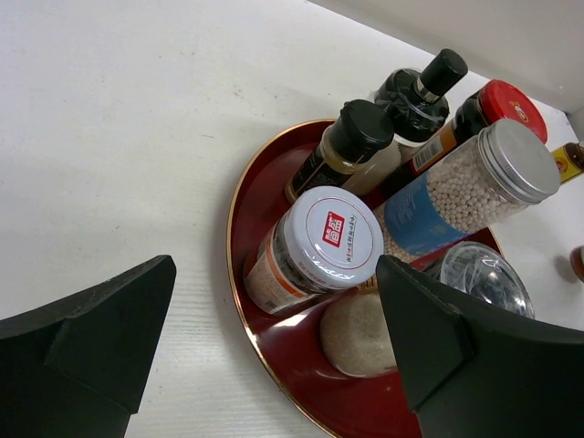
Work out how far left or right the red tray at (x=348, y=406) is from the claw.
(A) left 5 cm (B) right 5 cm
B
What lateral correction lines the TCP up with the white-capped jar at (x=502, y=172)?
(A) left 14 cm (B) right 14 cm
B
would 3.7 cm of forward travel leave the gripper short of the white-capped jar at (x=502, y=172)
(A) Yes (B) No
A
